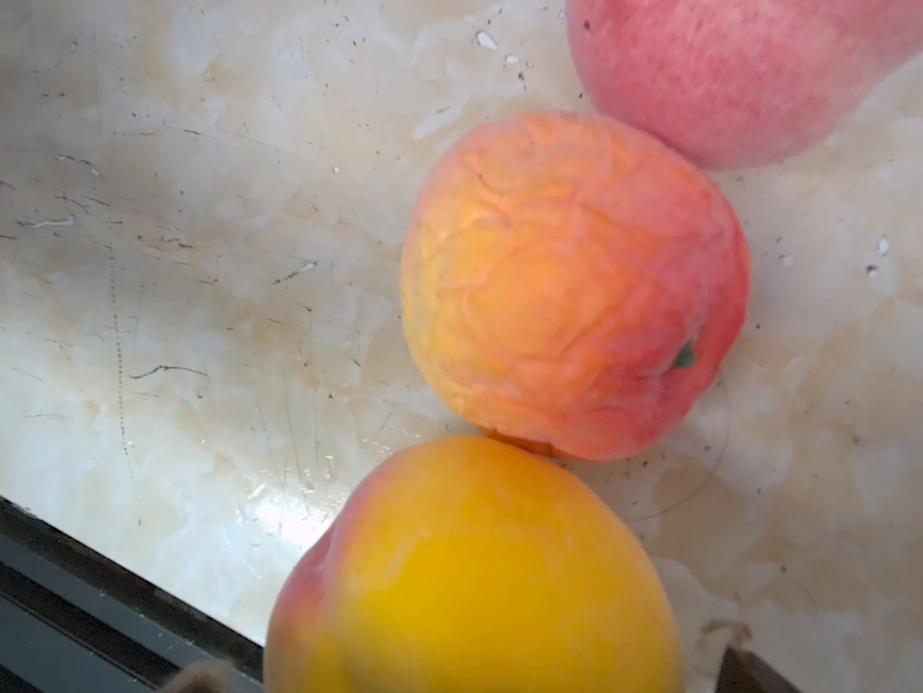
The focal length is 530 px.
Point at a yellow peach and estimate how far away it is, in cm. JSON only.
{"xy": [468, 587], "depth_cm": 8.5}
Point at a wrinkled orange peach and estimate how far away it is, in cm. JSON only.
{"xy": [574, 285], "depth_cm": 9.1}
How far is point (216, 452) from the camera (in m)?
0.179
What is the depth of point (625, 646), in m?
0.088
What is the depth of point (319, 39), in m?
0.182
